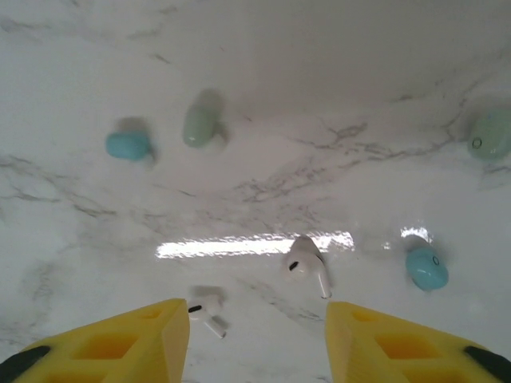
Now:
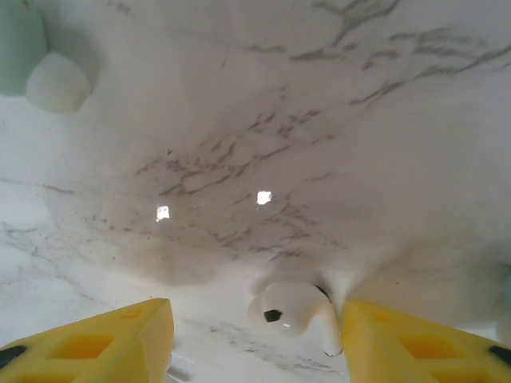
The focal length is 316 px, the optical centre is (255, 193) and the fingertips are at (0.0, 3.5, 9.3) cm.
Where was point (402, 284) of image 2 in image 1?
[360, 259]
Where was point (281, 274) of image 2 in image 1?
[297, 248]
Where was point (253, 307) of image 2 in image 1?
[280, 272]
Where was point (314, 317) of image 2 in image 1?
[315, 272]
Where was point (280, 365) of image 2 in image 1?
[289, 315]
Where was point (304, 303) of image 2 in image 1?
[309, 264]
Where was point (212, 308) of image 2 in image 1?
[256, 271]
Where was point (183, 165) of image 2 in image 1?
[258, 187]
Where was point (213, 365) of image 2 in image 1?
[247, 316]
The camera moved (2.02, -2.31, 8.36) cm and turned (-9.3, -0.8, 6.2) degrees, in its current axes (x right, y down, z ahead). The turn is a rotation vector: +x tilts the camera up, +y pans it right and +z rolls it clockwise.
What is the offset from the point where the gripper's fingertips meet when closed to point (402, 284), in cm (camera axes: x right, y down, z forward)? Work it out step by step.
Same point in image 1: (360, 259)
Lens distortion: small
With the camera's turn undone = (360, 259) rotated by (9.3, 0.8, -6.2) degrees = (367, 195)
Disparity in y = 195 - 284 = -89 px
Pixels from centre = 195 - 193 = 2 px
Depth = (focal length * move down - pixels from centre * move ahead) / disparity = (316 * (-2.31) - 2 * 8.36) / (-89) = (-729.96 - 16.72) / (-89) = -746.68 / (-89) = 8.4 cm
Right of the camera = (x - centre x) * depth / focal length = (402 - 255) * 8.4 / 316 = 3.9 cm
Down from the camera = (y - centre y) * depth / focal length = (284 - 193) * 8.4 / 316 = 2.4 cm
From the fingertips = (right, down, depth) - fingertips = (3.9, 2.4, 8.4) - (0.0, 3.5, 9.3) = (3.9, -1.1, -0.9) cm
If I closed now, would that point be between the fingertips? maybe
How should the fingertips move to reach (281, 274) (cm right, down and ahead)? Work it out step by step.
Same point in image 1: (297, 248)
Lens distortion: small
With the camera's turn undone = (297, 248) rotated by (9.3, 0.8, -6.2) degrees = (304, 191)
Disparity in y = 191 - 274 = -83 px
Pixels from centre = 191 - 193 = -2 px
Depth = (focal length * move down - pixels from centre * move ahead) / disparity = (316 * (-2.31) - (-2) * 8.36) / (-83) = (-729.96 - (-16.72)) / (-83) = -713.24 / (-83) = 8.6 cm
Right of the camera = (x - centre x) * depth / focal length = (281 - 255) * 8.6 / 316 = 0.7 cm
Down from the camera = (y - centre y) * depth / focal length = (274 - 193) * 8.6 / 316 = 2.2 cm
From the fingertips = (right, down, depth) - fingertips = (0.7, 2.2, 8.6) - (0.0, 3.5, 9.3) = (0.7, -1.3, -0.7) cm
If I closed now, would that point be between the fingertips? maybe
